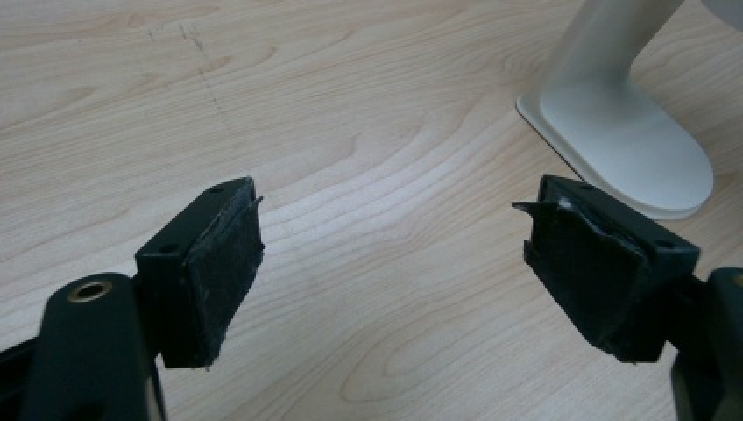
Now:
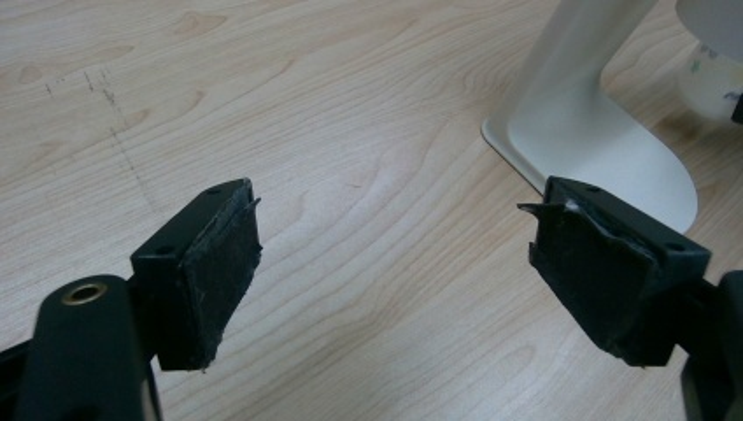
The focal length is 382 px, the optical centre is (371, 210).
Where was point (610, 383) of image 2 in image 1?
hidden
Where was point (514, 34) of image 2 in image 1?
[552, 28]
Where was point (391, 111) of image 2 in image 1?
[436, 80]
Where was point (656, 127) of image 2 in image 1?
[683, 118]
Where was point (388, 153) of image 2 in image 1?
[431, 113]
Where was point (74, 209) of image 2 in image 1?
[167, 125]
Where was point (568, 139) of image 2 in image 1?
[595, 117]
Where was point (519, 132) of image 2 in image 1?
[550, 105]
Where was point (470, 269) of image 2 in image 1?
[497, 213]
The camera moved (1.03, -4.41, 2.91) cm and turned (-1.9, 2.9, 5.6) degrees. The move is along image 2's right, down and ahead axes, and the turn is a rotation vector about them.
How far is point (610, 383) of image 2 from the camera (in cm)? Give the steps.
In image 1: hidden, so can't triangulate
Estimated depth ≈ 18.3 cm
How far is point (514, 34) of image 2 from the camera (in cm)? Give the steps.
In image 1: (552, 28)
Lens distortion: small
With the camera's turn undone = (552, 28) rotated by (1.9, -2.9, -5.6) degrees = (513, 0)
Parallax in y = 0 − 34 = -34 px
Pixels from centre = 0 − 210 = -210 px
Depth = (focal length × move down − pixels from centre × move ahead) ÷ parallax = (382 × (-4.41) − (-210) × 2.91) ÷ (-34) = (-1684.62 − (-611.1)) ÷ (-34) = -1073.52 ÷ (-34) = 31.6 cm
